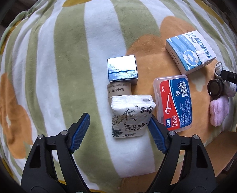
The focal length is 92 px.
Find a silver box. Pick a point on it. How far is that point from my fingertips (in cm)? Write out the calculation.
Where the fingertips would meet: pixel (118, 116), depth ≈ 13.1 cm
Silver box: pixel (123, 69), depth ≈ 11.8 cm
Forward = object depth - fingertip depth = 11.8 - 13.1 = -1.3 cm
Right of the fingertips ≈ 0.6 cm
Down from the fingertips ≈ -6.4 cm
Straight-line distance = sqrt(forward^2 + right^2 + down^2) = sqrt((-1.3)^2 + 0.6^2 + (-6.4)^2) = 6.6 cm
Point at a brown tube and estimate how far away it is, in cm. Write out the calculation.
Position in the image: (119, 90)
Edges: (107, 94), (131, 91)
Apparent size = sqrt((131 - 107)^2 + (94 - 91)^2) = 24 px
True size ≈ 3.2 cm
Depth = focal length * true size / apparent size = 92 * 3.2 / 24 = 12.3 cm
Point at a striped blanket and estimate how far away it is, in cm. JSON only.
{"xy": [71, 59], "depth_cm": 15.3}
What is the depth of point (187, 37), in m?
0.106
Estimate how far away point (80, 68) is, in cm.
15.1
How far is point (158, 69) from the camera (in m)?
0.140
